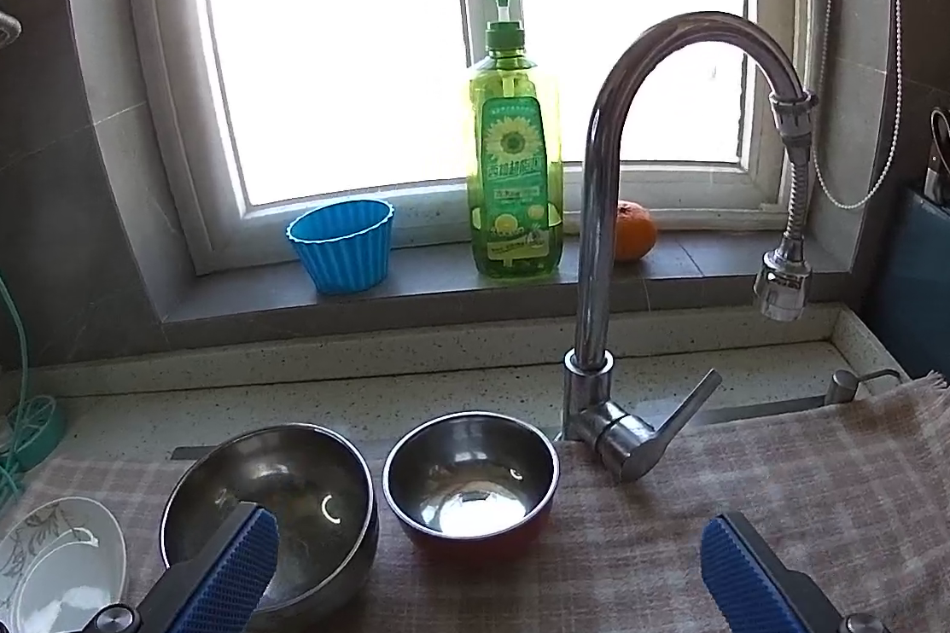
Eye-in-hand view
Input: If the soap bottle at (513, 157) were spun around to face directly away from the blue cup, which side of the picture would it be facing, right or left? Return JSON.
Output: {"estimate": "right"}
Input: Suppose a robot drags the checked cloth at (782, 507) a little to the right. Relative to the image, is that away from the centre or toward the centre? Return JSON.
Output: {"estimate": "away from the centre"}
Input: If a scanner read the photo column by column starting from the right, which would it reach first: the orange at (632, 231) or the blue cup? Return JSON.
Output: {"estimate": "the orange"}
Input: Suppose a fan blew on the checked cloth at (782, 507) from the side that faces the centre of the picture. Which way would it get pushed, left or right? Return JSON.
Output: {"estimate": "right"}
